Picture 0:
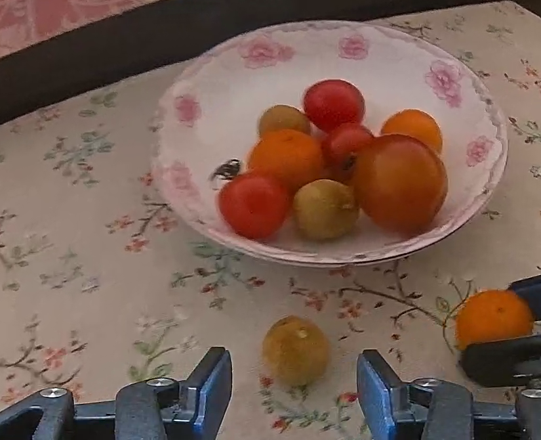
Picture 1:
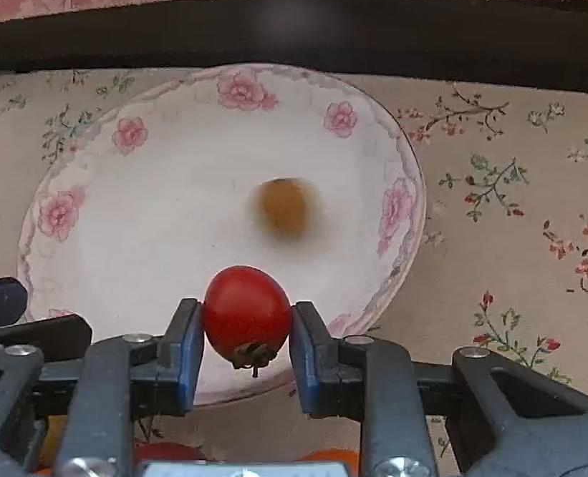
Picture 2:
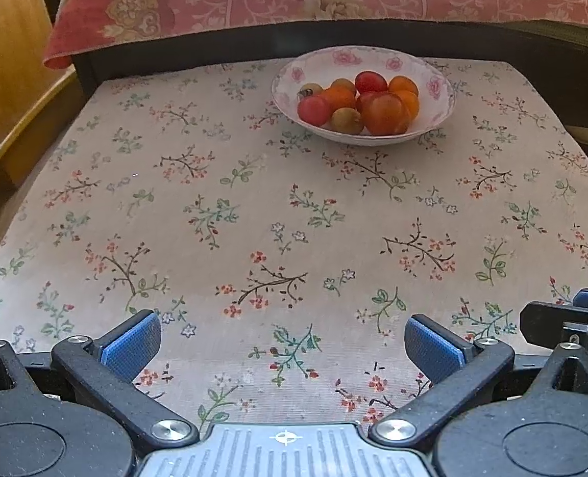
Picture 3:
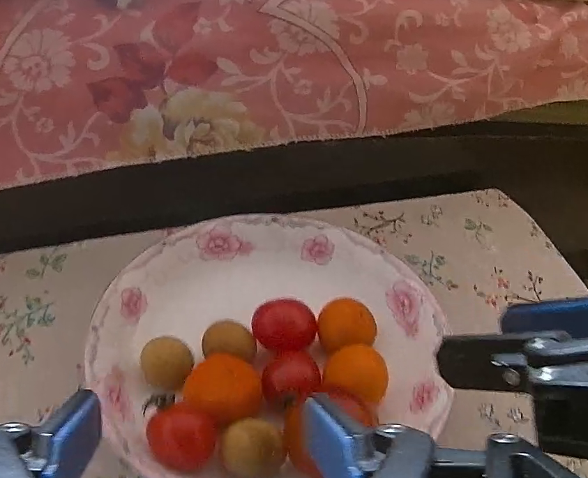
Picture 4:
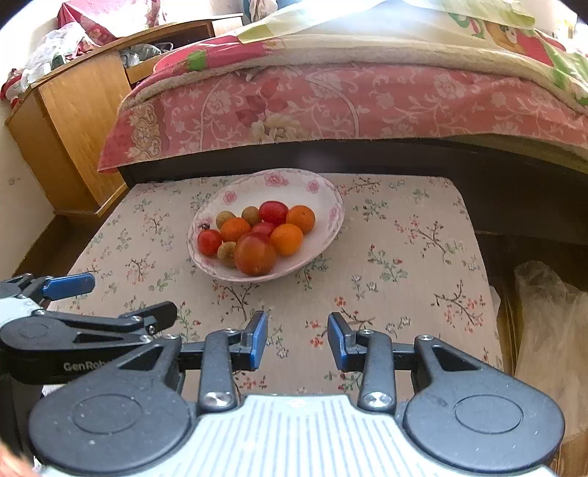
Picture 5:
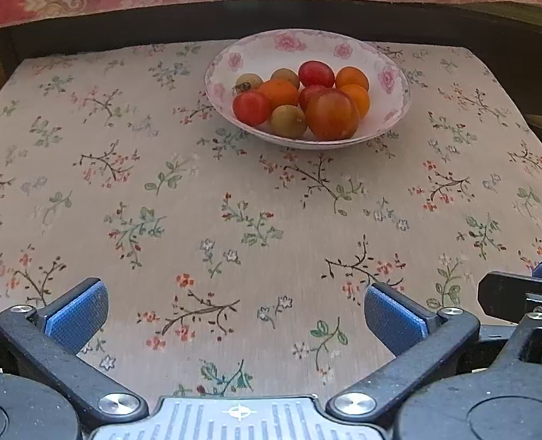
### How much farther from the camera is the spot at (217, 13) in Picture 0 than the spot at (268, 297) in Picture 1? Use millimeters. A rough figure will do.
183 millimeters

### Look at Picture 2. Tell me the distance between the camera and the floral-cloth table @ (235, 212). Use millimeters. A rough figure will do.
roughly 296 millimeters

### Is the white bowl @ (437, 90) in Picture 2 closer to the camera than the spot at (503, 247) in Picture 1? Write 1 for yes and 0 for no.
0

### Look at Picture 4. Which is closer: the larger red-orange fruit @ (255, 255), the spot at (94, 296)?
the larger red-orange fruit @ (255, 255)

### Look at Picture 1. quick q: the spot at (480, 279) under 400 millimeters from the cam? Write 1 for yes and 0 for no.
1

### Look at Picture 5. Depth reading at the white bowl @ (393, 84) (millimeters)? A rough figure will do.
roughly 342 millimeters

